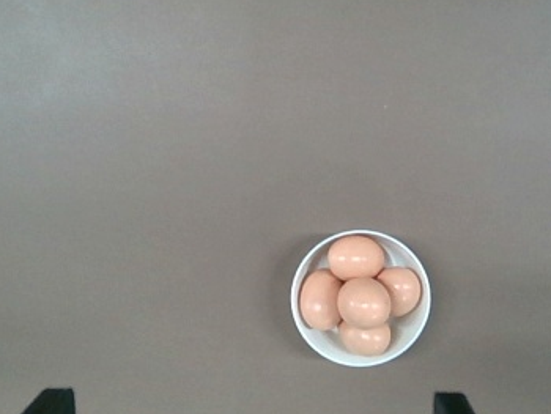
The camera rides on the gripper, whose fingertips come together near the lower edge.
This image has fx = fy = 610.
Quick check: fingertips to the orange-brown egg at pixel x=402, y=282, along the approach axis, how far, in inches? around 13.7 inches
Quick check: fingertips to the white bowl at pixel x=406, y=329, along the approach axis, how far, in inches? around 14.0 inches
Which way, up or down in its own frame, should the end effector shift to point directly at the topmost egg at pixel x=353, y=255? down
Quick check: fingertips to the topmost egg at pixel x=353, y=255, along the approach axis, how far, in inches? around 13.7 inches
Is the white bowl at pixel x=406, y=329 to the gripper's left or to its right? right
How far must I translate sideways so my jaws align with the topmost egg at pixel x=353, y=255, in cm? 5.9 centimetres to the right
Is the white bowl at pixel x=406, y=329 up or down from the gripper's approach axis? down
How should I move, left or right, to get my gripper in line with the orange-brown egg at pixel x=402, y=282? right
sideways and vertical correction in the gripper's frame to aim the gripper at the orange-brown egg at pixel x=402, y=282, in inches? 4.0 inches to the right, 2.6 inches down
